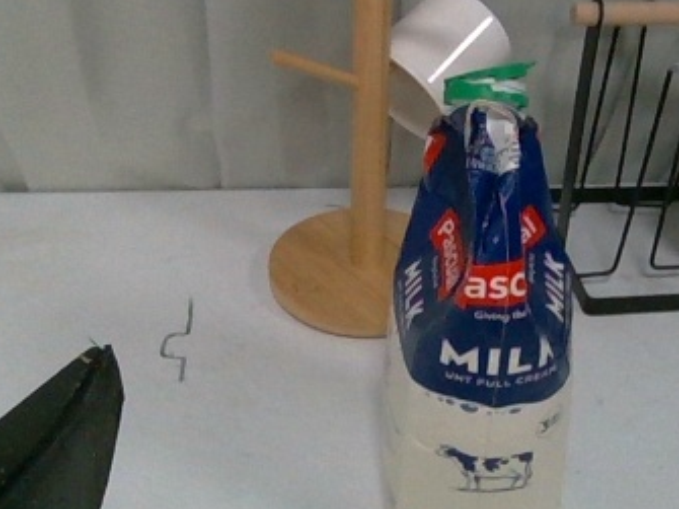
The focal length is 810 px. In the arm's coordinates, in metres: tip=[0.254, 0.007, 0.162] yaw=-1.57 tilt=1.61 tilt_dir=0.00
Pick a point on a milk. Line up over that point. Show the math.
Milk: at (483, 337)
Where the gripper would land: below the picture
Error right in the picture ≈ 0.035 m
Error up in the picture ≈ 0.133 m
Picture right, in the arm's axes = (cos(yaw), sin(yaw)) = (cos(-1.57), sin(-1.57)) = (0.001, -1.000)
Picture up, in the arm's axes = (-sin(yaw), cos(yaw)) = (1.000, 0.001)
Move = error right · picture right + error up · picture up = 0.035 · (0.001, -1.000) + 0.133 · (1.000, 0.001) = (0.133, -0.035) m
New position = tip + move = (0.254, 0.007) + (0.133, -0.035) = (0.387, -0.028) m
Distance to move = √(0.133² + (-0.035)²) = 0.138 m
Lined up to begin with (within 0.02 m)? 0.138 ≥ 0.02, so no
